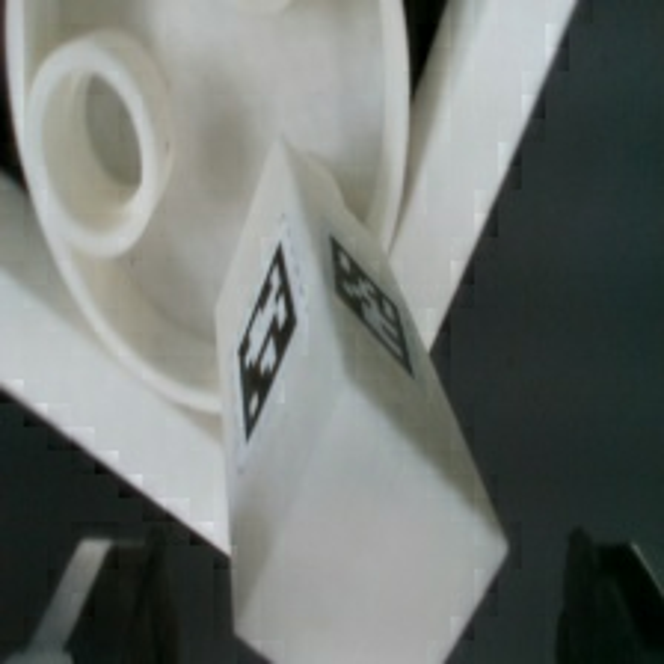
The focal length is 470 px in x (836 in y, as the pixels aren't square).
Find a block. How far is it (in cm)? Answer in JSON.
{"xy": [366, 526], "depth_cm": 8.0}
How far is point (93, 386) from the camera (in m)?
0.138
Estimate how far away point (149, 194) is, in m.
0.125
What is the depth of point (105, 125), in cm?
14.0
